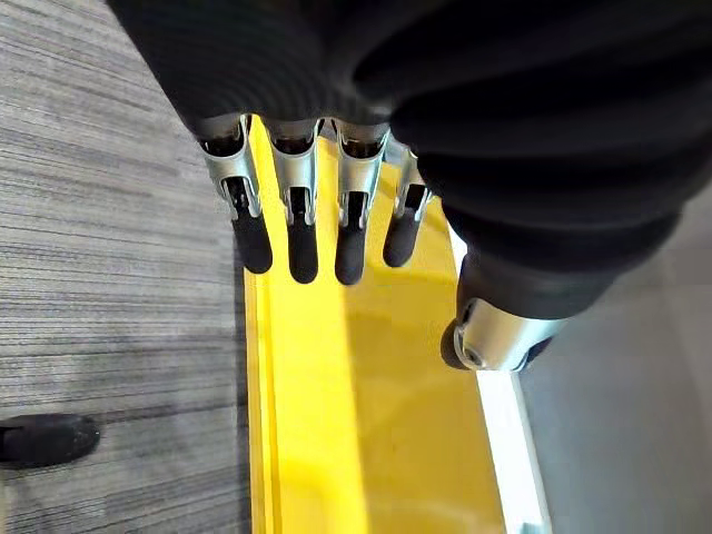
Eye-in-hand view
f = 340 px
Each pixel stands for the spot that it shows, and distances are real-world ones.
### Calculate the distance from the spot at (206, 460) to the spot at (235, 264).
34.4 cm.

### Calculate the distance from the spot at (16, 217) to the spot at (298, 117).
65.9 cm.

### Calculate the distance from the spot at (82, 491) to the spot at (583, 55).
66.8 cm.

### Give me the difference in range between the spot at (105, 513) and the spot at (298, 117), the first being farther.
38.7 cm.

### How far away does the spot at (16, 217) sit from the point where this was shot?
49.8 cm.

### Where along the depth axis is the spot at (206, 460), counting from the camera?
55.3 cm.

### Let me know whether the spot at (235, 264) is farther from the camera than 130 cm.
No.

